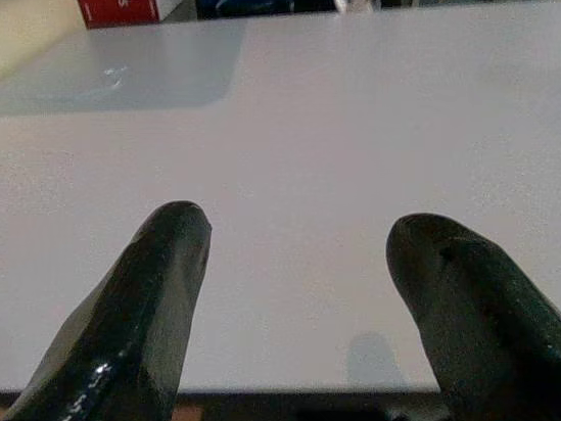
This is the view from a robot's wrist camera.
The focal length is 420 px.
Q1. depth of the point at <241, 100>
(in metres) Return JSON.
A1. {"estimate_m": 0.397}

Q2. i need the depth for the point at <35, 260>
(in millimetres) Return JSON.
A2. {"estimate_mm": 237}

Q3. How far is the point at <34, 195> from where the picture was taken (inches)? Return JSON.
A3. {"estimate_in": 11.4}

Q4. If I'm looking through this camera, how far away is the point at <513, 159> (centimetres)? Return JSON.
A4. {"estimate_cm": 28.7}

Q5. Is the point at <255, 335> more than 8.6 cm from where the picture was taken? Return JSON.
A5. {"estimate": true}

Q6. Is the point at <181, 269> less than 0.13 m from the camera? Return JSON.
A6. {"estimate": true}

